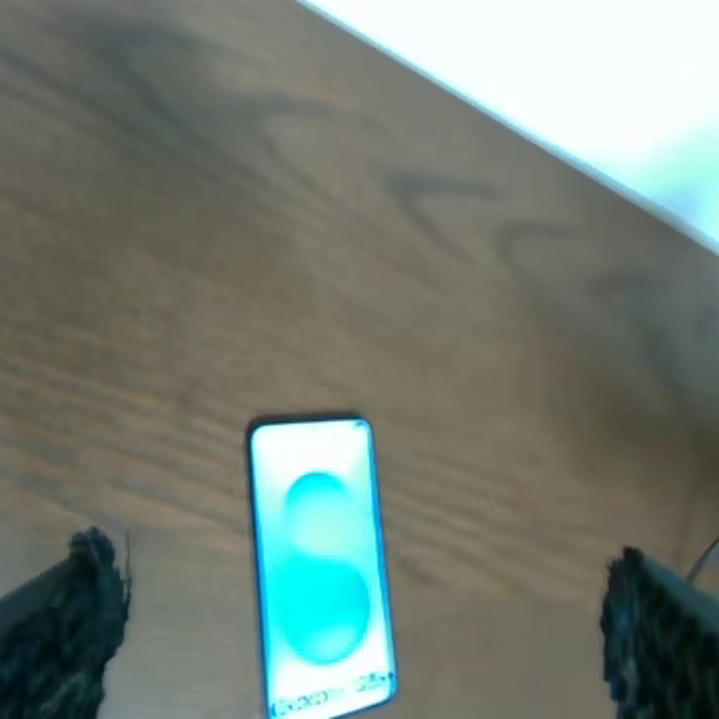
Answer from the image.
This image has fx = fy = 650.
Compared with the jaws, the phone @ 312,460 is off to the left.
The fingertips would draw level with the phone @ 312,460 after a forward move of 0.23 m.
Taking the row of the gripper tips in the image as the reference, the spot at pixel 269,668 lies below it.
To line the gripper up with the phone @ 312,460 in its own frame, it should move 0.03 m left and 0.14 m down.
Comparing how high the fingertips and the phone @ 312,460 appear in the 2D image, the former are lower.
